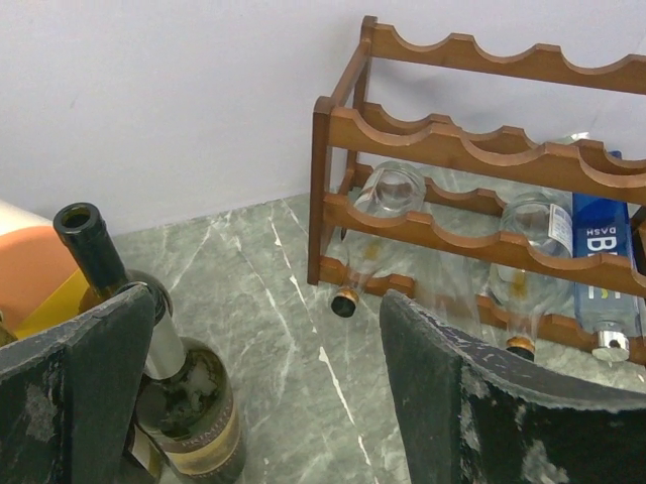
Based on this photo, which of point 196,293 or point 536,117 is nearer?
point 196,293

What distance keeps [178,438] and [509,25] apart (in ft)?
2.217

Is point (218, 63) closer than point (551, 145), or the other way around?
point (551, 145)

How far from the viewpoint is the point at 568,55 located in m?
0.728

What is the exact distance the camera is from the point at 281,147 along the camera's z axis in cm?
64.9

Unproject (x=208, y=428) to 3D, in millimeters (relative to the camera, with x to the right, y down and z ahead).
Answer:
(-81, 132, 300)

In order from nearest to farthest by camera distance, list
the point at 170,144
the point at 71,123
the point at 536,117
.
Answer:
the point at 71,123 → the point at 170,144 → the point at 536,117

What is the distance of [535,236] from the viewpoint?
22.40 inches

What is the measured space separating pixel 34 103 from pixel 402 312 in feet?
1.780

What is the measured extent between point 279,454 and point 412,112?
20.51 inches

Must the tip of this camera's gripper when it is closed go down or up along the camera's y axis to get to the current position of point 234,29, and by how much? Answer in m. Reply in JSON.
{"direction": "up", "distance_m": 0.272}

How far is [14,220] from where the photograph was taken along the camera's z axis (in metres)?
0.336

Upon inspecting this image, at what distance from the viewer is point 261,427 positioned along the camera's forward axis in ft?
1.528

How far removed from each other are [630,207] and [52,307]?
81.1cm

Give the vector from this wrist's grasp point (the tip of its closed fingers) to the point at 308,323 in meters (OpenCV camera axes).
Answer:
(0.000, 0.085, 0.409)

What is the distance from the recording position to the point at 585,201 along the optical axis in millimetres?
639

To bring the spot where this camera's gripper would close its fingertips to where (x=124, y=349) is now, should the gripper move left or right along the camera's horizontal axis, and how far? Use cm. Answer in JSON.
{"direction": "left", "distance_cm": 3.5}

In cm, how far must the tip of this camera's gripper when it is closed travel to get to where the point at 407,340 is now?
5.3

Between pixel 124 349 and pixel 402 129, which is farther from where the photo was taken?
pixel 402 129

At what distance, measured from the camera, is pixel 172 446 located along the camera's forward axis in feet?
0.984

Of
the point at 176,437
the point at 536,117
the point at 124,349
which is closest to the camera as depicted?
the point at 124,349

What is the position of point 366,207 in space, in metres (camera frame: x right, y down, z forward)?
(0.058, -0.047, 0.602)

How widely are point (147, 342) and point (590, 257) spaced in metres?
0.461

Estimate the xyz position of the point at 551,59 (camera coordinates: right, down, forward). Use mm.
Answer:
(260, -208, 520)

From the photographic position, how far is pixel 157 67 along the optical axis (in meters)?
0.508

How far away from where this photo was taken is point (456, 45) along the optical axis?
0.534m

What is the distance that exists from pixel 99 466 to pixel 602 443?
0.104m
